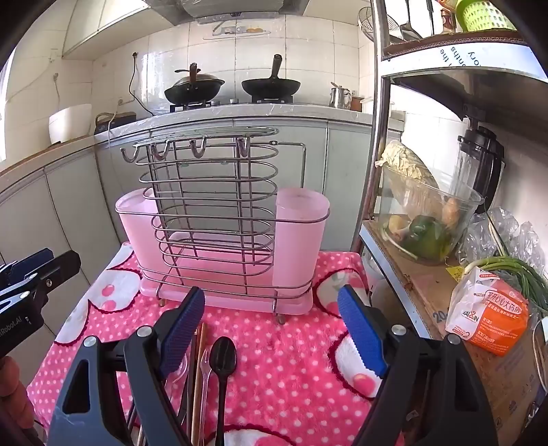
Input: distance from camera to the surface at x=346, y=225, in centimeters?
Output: about 102.9 cm
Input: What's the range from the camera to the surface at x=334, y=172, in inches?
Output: about 34.7 in
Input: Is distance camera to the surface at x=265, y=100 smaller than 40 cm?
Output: no
